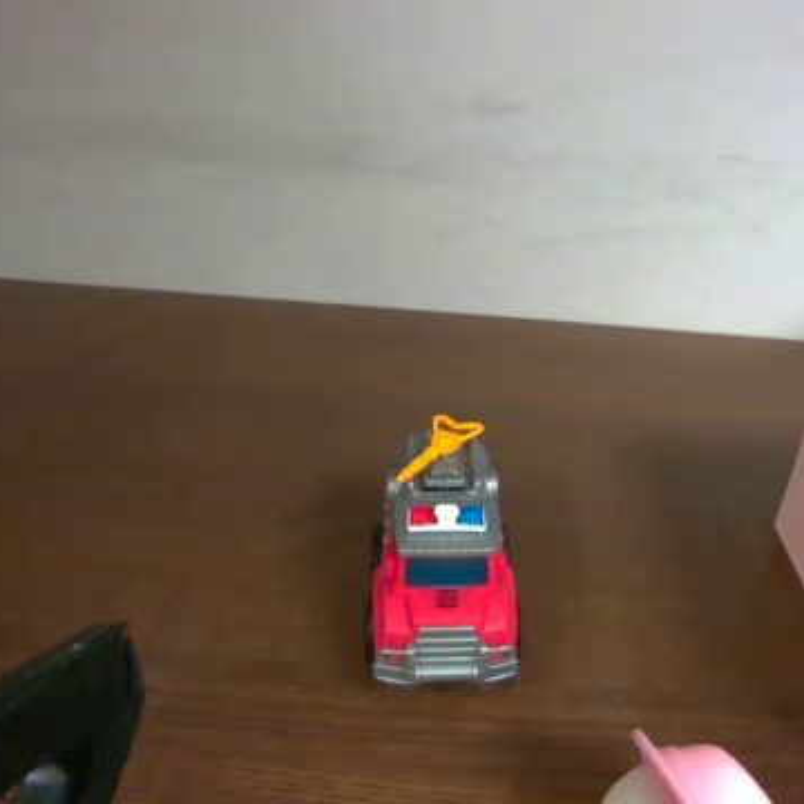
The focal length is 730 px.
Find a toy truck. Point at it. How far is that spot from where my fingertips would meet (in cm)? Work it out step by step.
Where the fingertips would meet: at (480, 660), depth ≈ 9.5 cm
Toy truck: at (443, 635), depth ≈ 27.7 cm
Ahead = object depth - fingertip depth = 27.7 - 9.5 = 18.2 cm
Right of the fingertips ≈ -1.6 cm
Down from the fingertips ≈ 5.5 cm
Straight-line distance = √(ahead² + right² + down²) = √(18.2² + (-1.6)² + 5.5²) = 19.1 cm
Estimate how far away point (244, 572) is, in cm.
34.5
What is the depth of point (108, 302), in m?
0.620
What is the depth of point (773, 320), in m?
0.619
